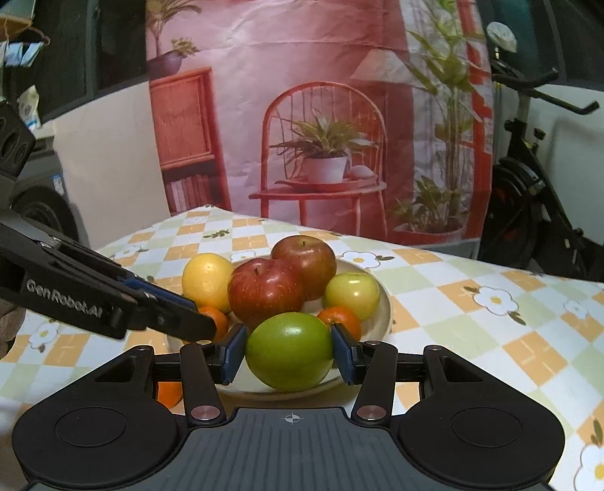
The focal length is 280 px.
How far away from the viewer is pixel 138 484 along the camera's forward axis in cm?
3.3

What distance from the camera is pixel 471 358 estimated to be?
0.18m

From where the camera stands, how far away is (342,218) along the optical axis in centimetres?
94.2

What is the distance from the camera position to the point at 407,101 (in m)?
0.77

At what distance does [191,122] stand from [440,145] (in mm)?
849

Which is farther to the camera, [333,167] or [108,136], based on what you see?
[108,136]

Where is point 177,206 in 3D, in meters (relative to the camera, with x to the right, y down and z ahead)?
(-0.365, -0.189, 0.856)

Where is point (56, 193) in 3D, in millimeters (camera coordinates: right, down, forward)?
(-1024, -309, 891)

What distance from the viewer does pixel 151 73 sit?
2.131 feet

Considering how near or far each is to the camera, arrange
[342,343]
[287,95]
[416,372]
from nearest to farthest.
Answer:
1. [416,372]
2. [342,343]
3. [287,95]

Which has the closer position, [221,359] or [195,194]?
[221,359]

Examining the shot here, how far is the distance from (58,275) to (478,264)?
0.41 m

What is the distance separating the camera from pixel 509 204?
34.61 inches

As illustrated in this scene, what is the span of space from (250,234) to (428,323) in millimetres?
320

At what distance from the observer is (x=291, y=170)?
0.86 m

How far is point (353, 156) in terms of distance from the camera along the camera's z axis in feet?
2.79

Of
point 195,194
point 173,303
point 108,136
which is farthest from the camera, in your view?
point 108,136

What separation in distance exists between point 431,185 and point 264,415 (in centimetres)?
105.7

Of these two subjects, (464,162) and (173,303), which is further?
(464,162)

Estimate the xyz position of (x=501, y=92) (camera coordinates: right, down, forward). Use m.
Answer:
(0.897, -0.725, 0.759)

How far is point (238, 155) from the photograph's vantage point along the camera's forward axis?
0.81 meters

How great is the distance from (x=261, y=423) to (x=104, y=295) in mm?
79
